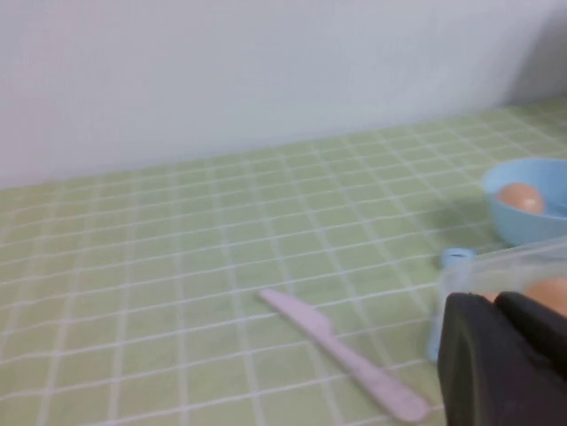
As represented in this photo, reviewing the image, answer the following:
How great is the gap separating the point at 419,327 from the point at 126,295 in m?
0.260

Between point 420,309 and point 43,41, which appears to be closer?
point 420,309

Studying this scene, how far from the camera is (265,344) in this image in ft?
1.353

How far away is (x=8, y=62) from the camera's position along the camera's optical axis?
662mm

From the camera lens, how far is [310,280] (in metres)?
0.482

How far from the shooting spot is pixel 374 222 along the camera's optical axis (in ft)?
1.850

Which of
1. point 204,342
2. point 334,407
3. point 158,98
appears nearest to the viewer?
point 334,407

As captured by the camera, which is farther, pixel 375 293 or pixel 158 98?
pixel 158 98

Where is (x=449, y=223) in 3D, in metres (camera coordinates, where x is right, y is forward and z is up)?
(0.166, 0.546, -0.005)

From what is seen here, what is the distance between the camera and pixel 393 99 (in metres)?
0.800

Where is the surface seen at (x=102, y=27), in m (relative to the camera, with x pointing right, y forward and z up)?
(-0.223, 0.663, 0.232)

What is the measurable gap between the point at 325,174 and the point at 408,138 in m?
0.156

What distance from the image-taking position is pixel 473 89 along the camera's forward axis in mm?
822

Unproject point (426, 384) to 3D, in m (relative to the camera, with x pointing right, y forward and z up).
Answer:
(0.094, 0.361, -0.111)

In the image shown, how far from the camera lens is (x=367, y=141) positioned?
773mm

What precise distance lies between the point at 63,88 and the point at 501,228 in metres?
0.547

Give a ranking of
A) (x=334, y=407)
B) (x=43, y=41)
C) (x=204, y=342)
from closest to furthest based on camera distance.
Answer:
(x=334, y=407) < (x=204, y=342) < (x=43, y=41)

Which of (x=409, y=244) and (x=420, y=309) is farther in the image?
(x=409, y=244)

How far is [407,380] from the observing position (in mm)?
366

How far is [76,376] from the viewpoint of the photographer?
1.328 ft

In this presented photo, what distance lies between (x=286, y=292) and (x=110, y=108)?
15.64 inches

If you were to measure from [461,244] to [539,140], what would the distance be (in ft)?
0.944

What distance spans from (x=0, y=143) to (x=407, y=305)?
572 millimetres
